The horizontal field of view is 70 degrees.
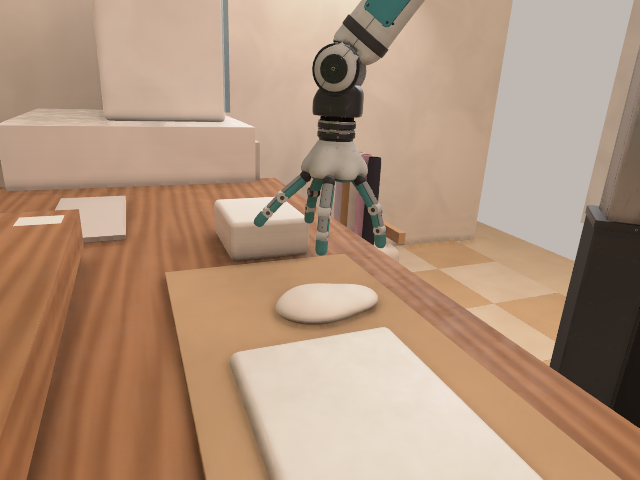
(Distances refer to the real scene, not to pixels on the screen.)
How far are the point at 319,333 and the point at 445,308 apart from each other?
0.262 metres

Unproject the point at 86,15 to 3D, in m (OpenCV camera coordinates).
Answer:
(-1.146, -1.102, 2.226)

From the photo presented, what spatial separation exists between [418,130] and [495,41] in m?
0.817

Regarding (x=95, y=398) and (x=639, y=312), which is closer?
(x=95, y=398)

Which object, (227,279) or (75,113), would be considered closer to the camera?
(227,279)

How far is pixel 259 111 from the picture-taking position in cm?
268.8

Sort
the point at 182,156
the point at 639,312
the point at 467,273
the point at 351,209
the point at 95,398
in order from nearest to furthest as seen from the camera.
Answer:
the point at 95,398
the point at 639,312
the point at 182,156
the point at 351,209
the point at 467,273

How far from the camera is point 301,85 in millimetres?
2733

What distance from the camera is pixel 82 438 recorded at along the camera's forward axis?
19.36 inches

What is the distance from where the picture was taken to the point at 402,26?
63.5 centimetres

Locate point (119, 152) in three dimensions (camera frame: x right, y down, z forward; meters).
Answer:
(-0.692, -0.302, 1.565)

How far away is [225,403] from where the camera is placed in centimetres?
53.6

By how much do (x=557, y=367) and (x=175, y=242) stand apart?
86.8cm

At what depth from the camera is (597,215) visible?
2.592 ft

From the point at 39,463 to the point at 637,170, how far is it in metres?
0.900

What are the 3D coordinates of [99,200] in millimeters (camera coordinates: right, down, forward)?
(-660, -118, 1358)

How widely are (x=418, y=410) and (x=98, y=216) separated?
39.97 inches

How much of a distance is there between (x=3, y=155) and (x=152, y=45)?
62.8cm

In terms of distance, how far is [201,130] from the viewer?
1643 millimetres

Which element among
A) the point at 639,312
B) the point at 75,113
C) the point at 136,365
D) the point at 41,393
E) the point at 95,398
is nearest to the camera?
the point at 41,393

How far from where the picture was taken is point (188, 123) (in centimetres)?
173.3

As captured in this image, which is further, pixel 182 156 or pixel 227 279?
pixel 182 156

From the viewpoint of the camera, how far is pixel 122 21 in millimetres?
1595
